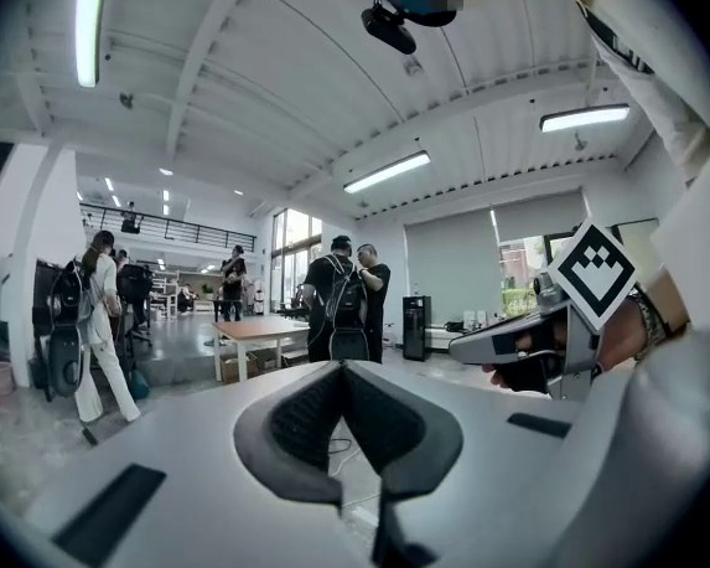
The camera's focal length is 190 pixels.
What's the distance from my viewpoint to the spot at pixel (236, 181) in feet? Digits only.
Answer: 7.1
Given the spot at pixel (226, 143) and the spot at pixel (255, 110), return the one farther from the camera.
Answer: spot at pixel (226, 143)
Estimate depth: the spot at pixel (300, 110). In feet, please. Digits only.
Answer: 4.5
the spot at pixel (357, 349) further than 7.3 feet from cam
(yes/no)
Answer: no
